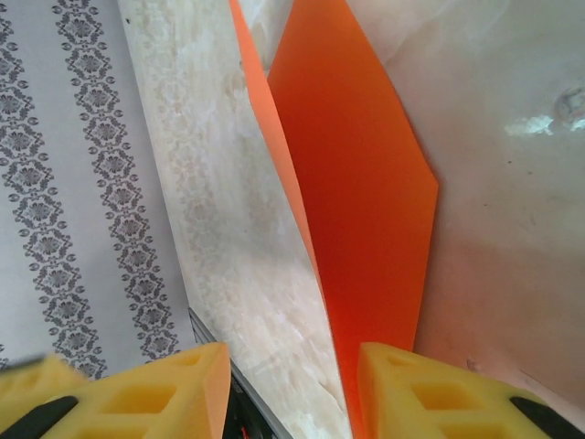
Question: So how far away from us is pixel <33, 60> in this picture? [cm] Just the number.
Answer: 56.2

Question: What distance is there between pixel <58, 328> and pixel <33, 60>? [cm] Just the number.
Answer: 43.7

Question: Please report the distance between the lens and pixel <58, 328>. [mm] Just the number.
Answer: 602

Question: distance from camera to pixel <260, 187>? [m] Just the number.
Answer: 0.227

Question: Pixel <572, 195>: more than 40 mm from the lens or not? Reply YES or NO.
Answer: YES.

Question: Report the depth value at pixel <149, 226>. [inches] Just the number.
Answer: 25.9

